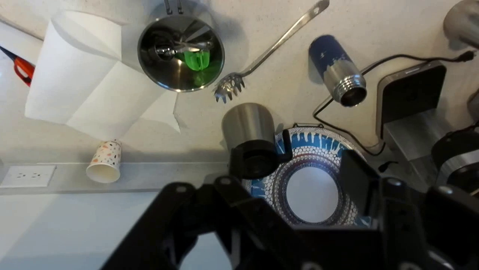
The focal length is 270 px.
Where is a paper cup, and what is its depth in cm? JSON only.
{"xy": [109, 154], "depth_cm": 66.9}
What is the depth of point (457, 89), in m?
0.689
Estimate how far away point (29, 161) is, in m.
0.718
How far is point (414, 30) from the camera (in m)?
0.561
